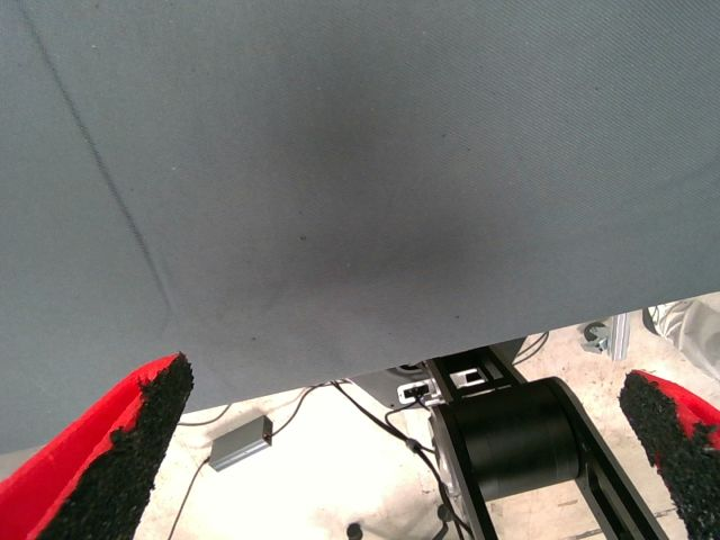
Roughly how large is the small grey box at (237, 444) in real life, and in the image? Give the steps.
Real span ≈ 22.5 cm
Edge pixels: (209, 458), (271, 428)
Span in the image = √((271 - 209)² + (458 - 428)²) = 69 px
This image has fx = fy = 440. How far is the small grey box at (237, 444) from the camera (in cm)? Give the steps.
Depth = focal length × real span / span in the image = 440 × 22.5 / 69 = 143.5 cm
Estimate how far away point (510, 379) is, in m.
0.612
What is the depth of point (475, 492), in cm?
45.4
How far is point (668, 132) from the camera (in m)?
0.202
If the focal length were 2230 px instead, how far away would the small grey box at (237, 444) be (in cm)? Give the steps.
Depth = focal length × real span / span in the image = 2230 × 22.5 / 69 = 727.2 cm
